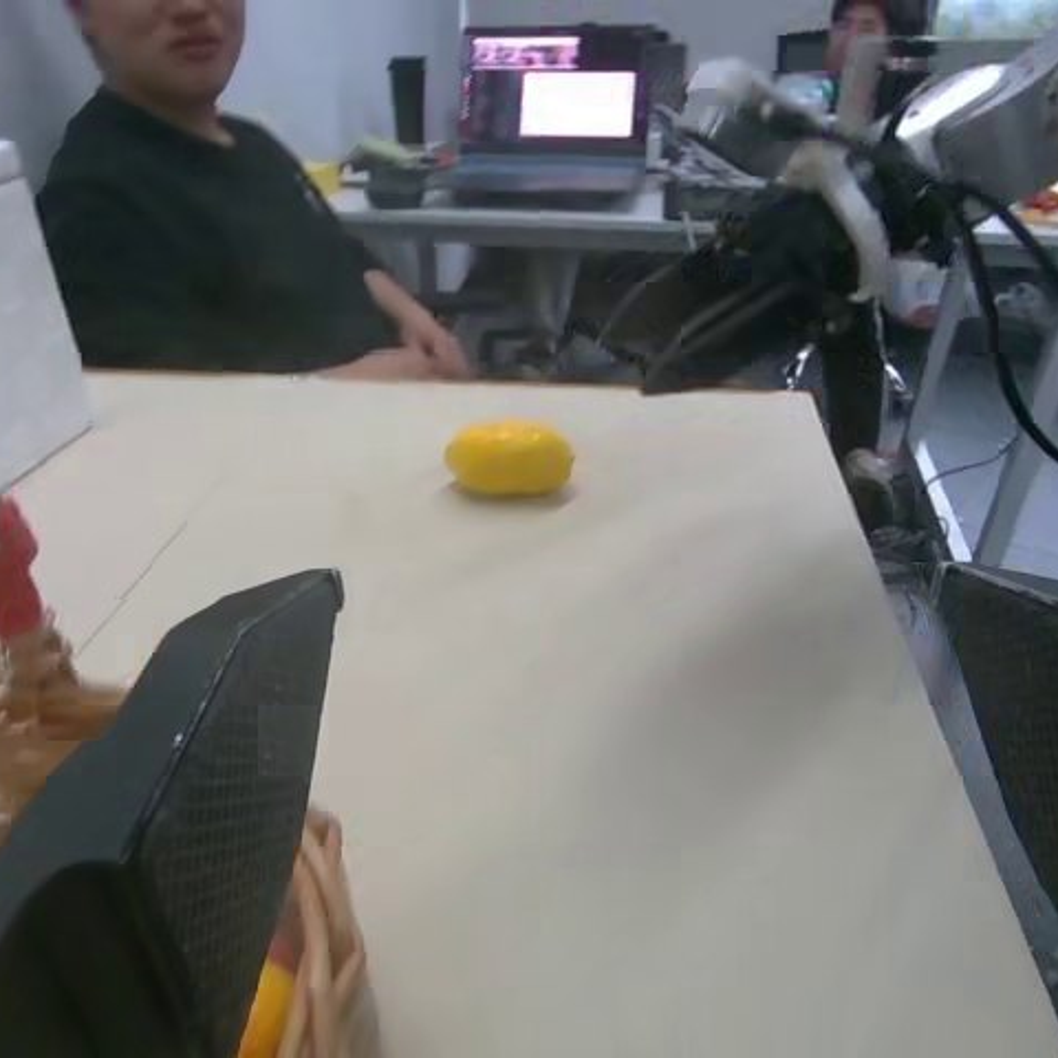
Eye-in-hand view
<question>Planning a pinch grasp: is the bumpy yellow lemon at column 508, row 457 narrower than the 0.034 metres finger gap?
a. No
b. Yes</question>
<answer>a</answer>
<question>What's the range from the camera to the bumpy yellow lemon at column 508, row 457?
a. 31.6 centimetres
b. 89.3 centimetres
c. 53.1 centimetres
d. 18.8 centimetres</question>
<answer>c</answer>
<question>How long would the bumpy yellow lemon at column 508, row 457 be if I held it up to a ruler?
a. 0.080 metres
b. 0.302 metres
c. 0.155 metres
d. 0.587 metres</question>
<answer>a</answer>
